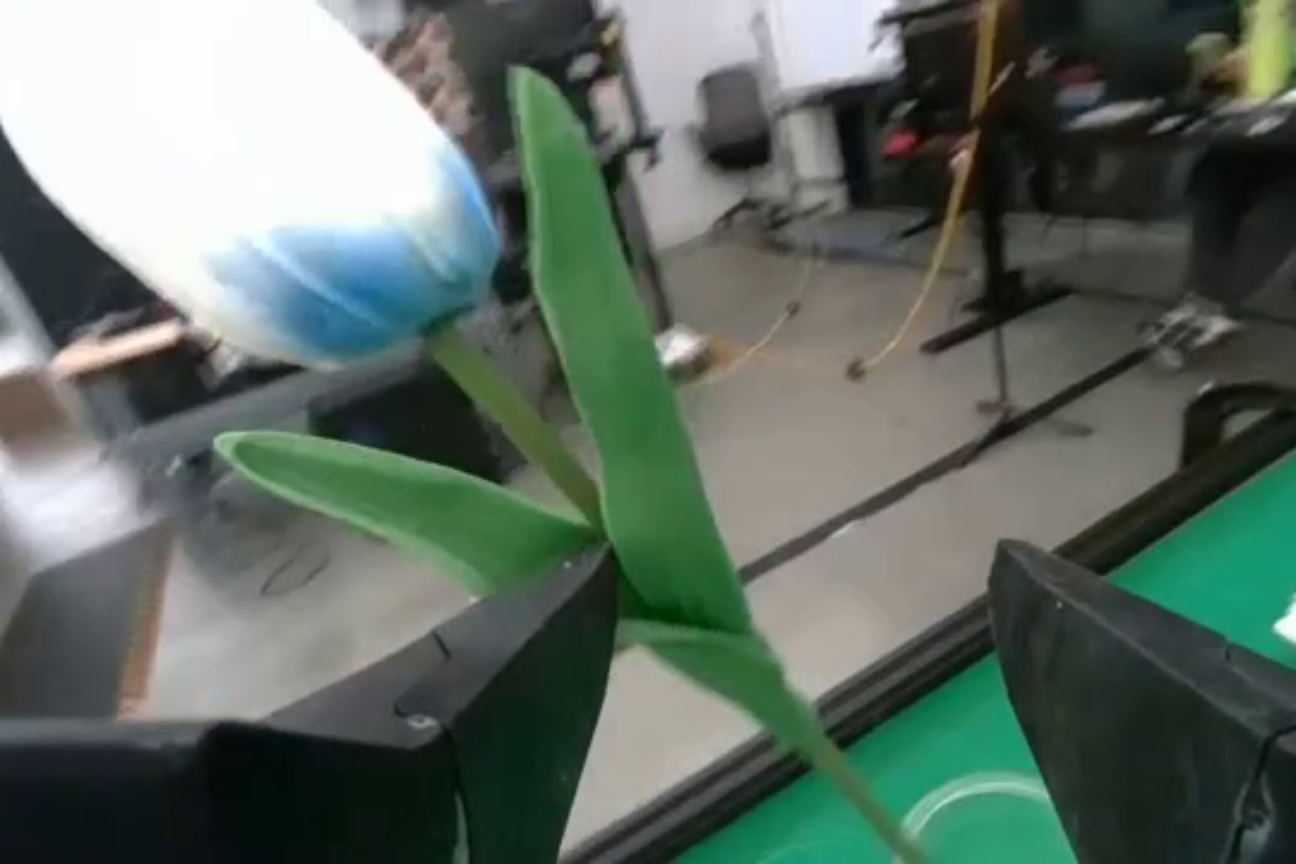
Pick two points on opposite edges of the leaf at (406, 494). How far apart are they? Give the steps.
Physical size ≈ 1.1 cm
Edge pixels: (386, 539), (422, 461)
Apparent size = √((422 - 386)² + (539 - 461)²) = 86 px
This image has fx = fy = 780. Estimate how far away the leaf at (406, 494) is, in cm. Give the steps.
Distance from the camera = focal length × physical size / apparent size = 780 × 1.1 / 86 = 10.0 cm
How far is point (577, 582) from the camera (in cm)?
8.7
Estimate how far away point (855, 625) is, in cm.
171.2
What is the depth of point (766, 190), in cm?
535.0
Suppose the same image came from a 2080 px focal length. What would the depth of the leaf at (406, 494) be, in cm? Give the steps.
Distance from the camera = focal length × physical size / apparent size = 2080 × 1.1 / 86 = 26.6 cm
